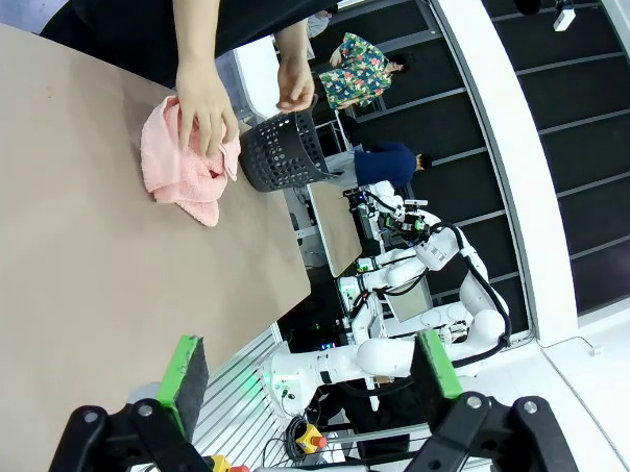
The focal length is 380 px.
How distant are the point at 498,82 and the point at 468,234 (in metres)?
2.03

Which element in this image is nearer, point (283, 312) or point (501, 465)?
point (501, 465)

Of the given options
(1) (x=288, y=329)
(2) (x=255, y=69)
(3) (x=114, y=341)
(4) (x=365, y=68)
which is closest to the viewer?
(3) (x=114, y=341)

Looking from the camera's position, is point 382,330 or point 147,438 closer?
point 147,438

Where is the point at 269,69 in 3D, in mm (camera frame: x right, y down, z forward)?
(-205, -761, 1609)

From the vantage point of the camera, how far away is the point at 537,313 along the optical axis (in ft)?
14.02

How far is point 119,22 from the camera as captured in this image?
1.950 ft

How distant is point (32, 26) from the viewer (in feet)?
4.09

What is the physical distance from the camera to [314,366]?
3.611 ft

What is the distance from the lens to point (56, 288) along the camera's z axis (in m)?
0.39

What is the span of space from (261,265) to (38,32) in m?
1.63

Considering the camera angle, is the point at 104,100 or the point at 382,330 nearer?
the point at 104,100

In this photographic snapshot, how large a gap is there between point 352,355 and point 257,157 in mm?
639

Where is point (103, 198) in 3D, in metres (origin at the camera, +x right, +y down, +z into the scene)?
(-0.316, -0.057, 0.506)

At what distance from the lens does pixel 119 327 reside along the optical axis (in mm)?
472

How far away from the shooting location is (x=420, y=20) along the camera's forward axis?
173.18 inches

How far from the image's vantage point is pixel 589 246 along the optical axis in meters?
4.03

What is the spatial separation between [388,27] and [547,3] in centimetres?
230.1

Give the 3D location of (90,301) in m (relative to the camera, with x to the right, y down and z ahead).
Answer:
(-0.296, 0.086, 0.434)

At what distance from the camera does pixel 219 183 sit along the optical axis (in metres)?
0.74

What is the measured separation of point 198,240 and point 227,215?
160 millimetres

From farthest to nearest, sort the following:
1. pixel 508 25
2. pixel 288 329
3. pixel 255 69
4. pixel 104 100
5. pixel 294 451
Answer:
pixel 508 25 > pixel 288 329 > pixel 255 69 > pixel 294 451 > pixel 104 100

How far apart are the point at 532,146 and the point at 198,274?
462.6 cm
